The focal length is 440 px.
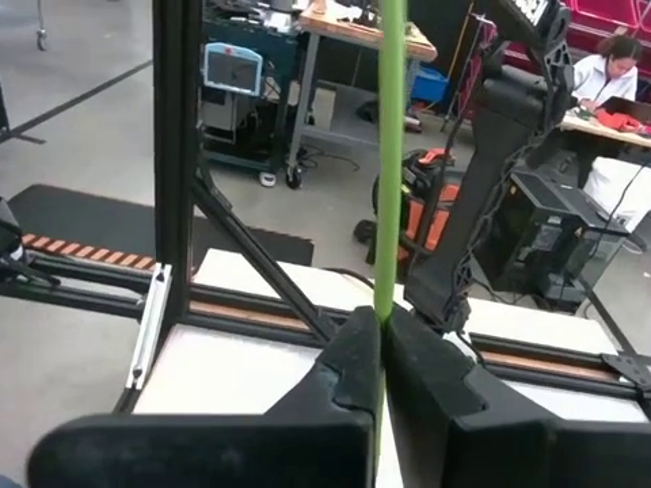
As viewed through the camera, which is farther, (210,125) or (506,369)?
(210,125)

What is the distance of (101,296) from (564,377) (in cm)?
69.3

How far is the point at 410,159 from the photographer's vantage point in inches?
84.03

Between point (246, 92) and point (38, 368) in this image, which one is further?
point (246, 92)

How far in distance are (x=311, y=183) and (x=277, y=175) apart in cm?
22.4

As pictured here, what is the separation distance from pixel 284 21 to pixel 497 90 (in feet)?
7.113

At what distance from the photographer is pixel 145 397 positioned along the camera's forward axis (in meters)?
0.513

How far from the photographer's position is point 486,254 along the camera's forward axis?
244.9cm

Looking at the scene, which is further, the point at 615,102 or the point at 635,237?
the point at 635,237

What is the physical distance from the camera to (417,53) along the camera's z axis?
2.314 m

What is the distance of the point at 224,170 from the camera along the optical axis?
2.758 meters

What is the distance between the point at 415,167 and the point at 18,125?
242.4 centimetres

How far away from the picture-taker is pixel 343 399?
6.1 cm

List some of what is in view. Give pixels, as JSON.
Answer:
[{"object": "thin straight stem", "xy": [387, 161]}]

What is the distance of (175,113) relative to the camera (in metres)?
0.447

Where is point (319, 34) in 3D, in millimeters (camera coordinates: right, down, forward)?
(-30, -1116, 2326)

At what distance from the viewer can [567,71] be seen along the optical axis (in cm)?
40.2

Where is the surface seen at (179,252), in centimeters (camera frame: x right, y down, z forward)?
(-17.9, 1.1, 54.6)
